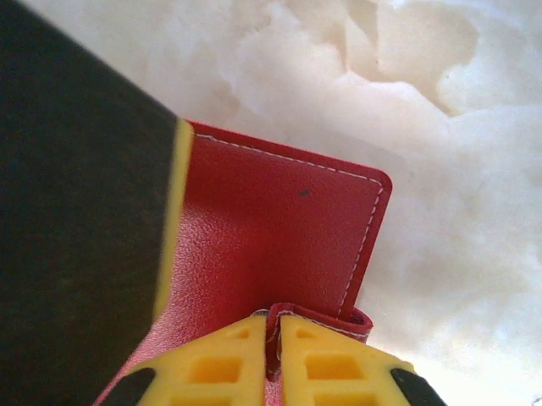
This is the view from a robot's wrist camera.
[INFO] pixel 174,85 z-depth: 0.10 meters
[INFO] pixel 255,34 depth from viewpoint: 0.10 meters
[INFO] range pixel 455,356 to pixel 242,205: 0.09 meters
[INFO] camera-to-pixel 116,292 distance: 0.04 meters
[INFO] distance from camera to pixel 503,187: 0.10 meters
